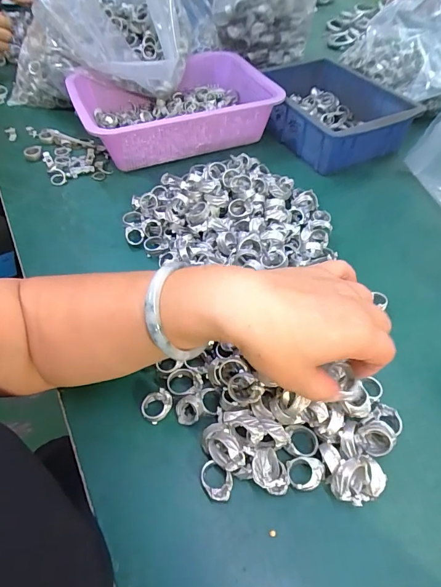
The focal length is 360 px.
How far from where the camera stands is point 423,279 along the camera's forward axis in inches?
16.24

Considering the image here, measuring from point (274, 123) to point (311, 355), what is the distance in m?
0.511

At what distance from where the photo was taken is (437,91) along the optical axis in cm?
58.6

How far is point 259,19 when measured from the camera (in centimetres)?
63.3

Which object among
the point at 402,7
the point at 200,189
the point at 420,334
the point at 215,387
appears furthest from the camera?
the point at 402,7

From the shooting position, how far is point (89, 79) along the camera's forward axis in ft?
1.877

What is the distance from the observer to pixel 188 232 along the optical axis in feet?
1.382

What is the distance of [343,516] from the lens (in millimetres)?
265

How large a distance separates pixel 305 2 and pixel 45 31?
462 mm

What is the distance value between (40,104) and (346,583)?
2.614 ft

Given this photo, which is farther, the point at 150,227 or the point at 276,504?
the point at 150,227

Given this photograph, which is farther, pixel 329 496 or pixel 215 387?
pixel 215 387

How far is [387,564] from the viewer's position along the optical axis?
0.248m

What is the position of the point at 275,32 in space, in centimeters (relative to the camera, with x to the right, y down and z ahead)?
(9.9, -47.4, 64.7)

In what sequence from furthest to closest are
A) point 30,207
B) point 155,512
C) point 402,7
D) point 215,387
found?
point 402,7
point 30,207
point 215,387
point 155,512

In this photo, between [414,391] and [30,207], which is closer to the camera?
[414,391]

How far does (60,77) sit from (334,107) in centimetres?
46.3

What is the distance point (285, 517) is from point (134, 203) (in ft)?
1.268

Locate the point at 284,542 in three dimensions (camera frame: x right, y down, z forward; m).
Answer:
(0.046, 0.179, 0.255)

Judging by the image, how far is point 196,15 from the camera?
2.571 feet

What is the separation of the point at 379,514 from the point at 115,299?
9.84 inches

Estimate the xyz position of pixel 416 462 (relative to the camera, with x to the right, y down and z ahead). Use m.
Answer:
(0.157, 0.136, 0.285)

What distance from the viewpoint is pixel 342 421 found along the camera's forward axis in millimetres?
278
